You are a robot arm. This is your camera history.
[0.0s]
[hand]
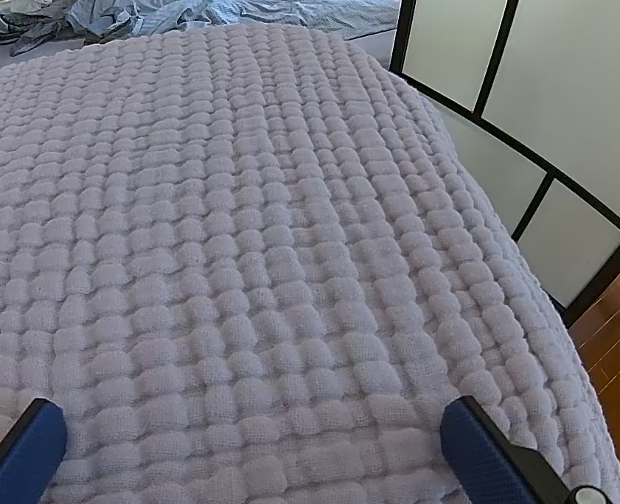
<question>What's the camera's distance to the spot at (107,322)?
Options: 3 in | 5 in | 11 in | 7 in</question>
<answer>5 in</answer>
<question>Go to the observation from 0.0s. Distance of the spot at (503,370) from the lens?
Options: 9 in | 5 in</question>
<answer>5 in</answer>
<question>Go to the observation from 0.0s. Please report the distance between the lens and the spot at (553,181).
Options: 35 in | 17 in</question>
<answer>35 in</answer>
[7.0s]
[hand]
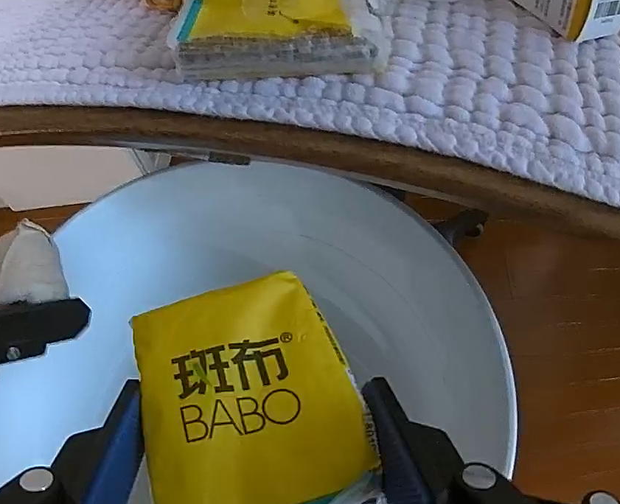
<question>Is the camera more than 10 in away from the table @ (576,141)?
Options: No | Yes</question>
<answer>No</answer>
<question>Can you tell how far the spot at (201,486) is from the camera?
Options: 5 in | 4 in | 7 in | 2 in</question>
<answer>4 in</answer>
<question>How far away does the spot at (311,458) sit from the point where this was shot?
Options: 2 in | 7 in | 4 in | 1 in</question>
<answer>4 in</answer>
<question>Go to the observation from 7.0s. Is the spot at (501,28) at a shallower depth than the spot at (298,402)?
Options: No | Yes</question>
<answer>No</answer>
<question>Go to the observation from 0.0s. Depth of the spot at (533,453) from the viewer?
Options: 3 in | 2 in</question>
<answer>3 in</answer>
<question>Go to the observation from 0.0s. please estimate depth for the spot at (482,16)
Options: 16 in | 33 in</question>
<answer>33 in</answer>
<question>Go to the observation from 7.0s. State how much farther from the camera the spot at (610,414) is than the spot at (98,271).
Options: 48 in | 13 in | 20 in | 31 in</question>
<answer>20 in</answer>
